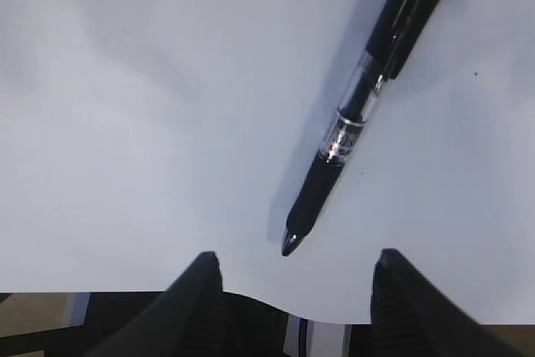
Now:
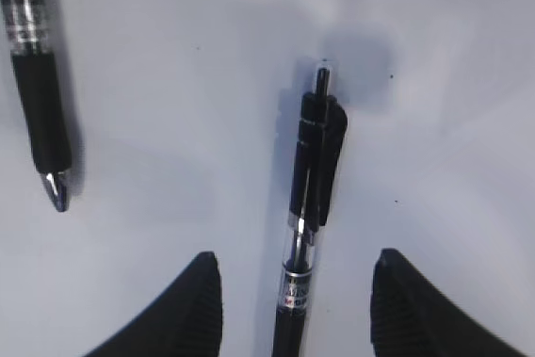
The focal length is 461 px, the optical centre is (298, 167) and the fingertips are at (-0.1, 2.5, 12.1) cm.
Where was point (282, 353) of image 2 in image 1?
[307, 200]
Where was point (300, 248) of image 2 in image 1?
[363, 95]
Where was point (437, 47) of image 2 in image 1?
out of view
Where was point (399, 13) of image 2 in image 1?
out of view
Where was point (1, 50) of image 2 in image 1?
out of view
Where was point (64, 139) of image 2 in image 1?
out of view
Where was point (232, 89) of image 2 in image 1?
out of view
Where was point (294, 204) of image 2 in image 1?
[373, 44]
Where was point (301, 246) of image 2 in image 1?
[365, 93]
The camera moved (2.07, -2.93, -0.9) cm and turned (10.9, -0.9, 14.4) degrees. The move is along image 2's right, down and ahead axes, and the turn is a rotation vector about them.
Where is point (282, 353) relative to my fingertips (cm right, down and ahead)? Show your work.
Same point in image 1: (307, 200)
Lens distortion: small
Without the rotation = (307, 200) rotated by (-10.9, 0.9, -14.4) degrees = (334, 285)
Parallax in y = 285 - 353 = -68 px
Pixels from centre = 285 - 167 = 118 px
Depth = (focal length · move down - pixels from centre · move ahead) / parallax = (461 · (-2.93) - 118 · (-0.9)) / (-68) = (-1350.73 - (-106.2)) / (-68) = -1244.53 / (-68) = 18.3 cm
Right of the camera = (x - centre x) · depth / focal length = (282 - 298) · 18.3 / 461 = -0.6 cm
Down from the camera = (y - centre y) · depth / focal length = (353 - 167) · 18.3 / 461 = 7.4 cm
Offset = (right, down, depth) - fingertips = (-0.6, 7.4, 18.3) - (-0.1, 2.5, 12.1) = (-0.5, 4.9, 6.2) cm
Between the fingers? no
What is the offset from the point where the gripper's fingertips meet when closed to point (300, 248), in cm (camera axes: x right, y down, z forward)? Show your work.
Same point in image 1: (363, 95)
Lens distortion: small
Without the rotation = (363, 95) rotated by (-10.9, 0.9, -14.4) degrees = (361, 168)
Parallax in y = 168 - 248 = -80 px
Pixels from centre = 168 - 167 = 1 px
Depth = (focal length · move down - pixels from centre · move ahead) / parallax = (461 · (-2.93) - 1 · (-0.9)) / (-80) = (-1350.73 - (-0.9)) / (-80) = -1349.83 / (-80) = 16.9 cm
Right of the camera = (x - centre x) · depth / focal length = (300 - 298) · 16.9 / 461 = 0.1 cm
Down from the camera = (y - centre y) · depth / focal length = (248 - 167) · 16.9 / 461 = 3.0 cm
Offset = (right, down, depth) - fingertips = (0.1, 3.0, 16.9) - (-0.1, 2.5, 12.1) = (0.2, 0.5, 4.8) cm
Between the fingers? no
